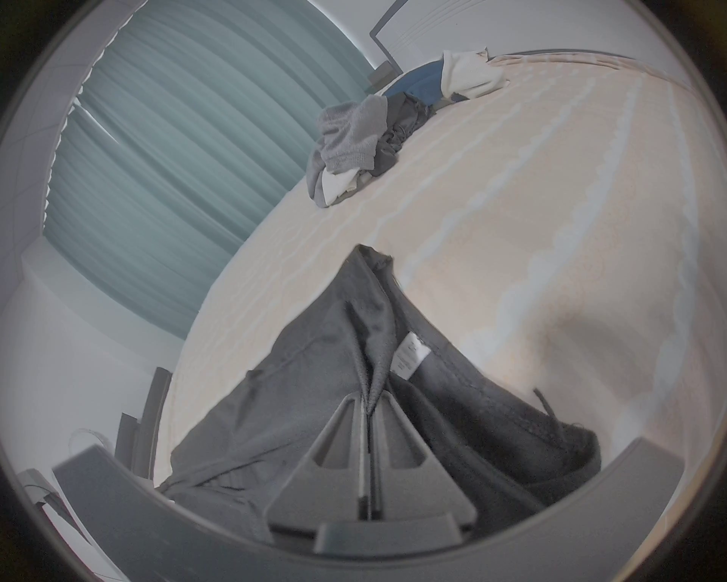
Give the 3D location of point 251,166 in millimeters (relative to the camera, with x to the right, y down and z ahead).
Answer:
(-798, -889, 1140)

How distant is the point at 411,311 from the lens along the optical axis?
4.83 inches

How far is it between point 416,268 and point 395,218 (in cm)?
8.0

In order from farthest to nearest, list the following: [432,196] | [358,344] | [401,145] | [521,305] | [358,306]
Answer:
[401,145]
[432,196]
[358,306]
[358,344]
[521,305]

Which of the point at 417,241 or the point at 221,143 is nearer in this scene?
the point at 417,241

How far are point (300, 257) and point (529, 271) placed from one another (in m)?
0.30

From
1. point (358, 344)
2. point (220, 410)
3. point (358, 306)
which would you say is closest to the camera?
point (358, 344)

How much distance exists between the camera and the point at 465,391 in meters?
0.08

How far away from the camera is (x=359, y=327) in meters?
0.13

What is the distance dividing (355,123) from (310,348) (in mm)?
326

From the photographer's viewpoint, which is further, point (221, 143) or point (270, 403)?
point (221, 143)

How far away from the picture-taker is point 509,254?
0.324 feet

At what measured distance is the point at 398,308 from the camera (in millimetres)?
126

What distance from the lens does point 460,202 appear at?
14.7 centimetres

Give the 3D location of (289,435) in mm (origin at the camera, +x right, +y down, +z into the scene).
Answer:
(-55, 107, 121)

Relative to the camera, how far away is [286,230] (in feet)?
1.62

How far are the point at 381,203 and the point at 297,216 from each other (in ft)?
1.15

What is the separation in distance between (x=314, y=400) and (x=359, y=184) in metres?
0.32

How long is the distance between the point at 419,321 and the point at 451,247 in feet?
0.19

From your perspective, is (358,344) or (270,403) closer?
(358,344)

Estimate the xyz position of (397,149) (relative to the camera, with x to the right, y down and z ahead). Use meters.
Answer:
(0.062, -0.259, 0.308)

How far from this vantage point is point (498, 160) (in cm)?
14.3

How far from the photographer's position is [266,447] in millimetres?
125
